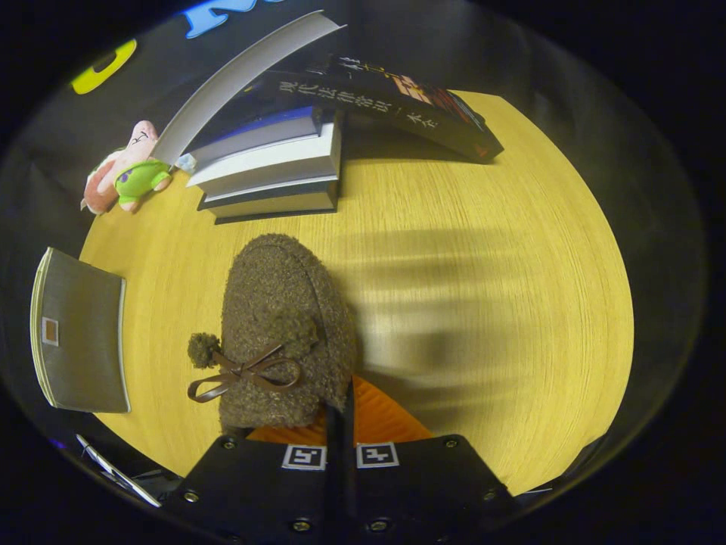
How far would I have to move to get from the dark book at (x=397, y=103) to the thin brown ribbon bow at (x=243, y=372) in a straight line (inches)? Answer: 10.6 inches.
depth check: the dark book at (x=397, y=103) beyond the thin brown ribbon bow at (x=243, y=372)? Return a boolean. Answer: True
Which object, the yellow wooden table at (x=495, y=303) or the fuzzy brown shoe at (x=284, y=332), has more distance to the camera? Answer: The yellow wooden table.
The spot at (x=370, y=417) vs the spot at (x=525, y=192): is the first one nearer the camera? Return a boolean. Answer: True
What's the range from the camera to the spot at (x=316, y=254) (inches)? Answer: 9.8 inches.
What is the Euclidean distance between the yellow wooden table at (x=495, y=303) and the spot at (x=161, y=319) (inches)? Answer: 15.5 inches.
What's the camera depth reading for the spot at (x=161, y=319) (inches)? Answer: 9.6 inches.
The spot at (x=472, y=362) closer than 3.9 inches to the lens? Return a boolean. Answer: False
